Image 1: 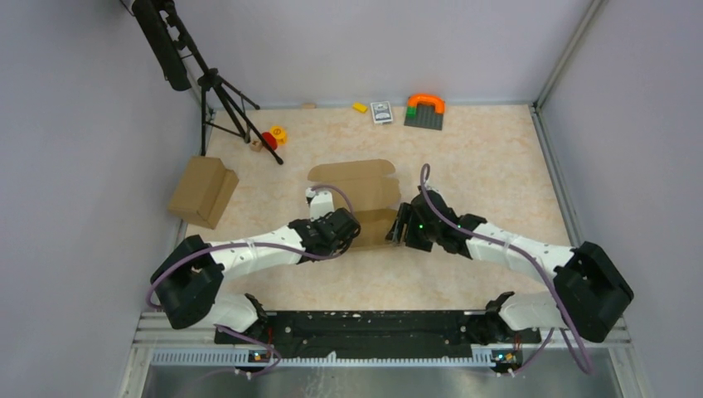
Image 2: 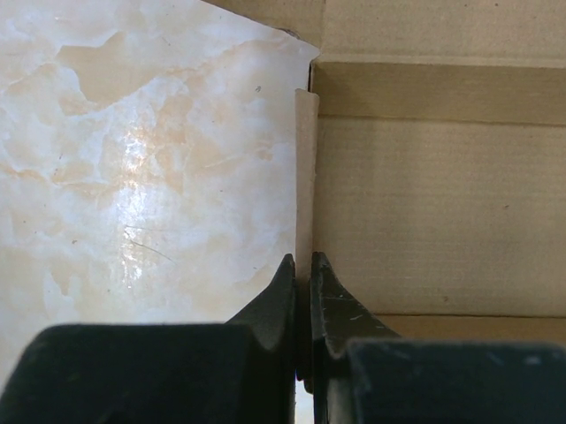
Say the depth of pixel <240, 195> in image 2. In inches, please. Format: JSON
{"estimate_in": 7.2}

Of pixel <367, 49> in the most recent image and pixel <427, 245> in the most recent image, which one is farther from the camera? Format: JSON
{"estimate": "pixel <427, 245> in the most recent image"}

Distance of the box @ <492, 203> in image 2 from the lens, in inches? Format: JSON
{"estimate_in": 6.3}

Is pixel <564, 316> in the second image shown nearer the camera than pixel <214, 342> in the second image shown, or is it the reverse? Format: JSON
{"estimate": "pixel <214, 342> in the second image shown"}

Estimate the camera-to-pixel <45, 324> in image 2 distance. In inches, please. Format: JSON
{"estimate_in": 7.9}

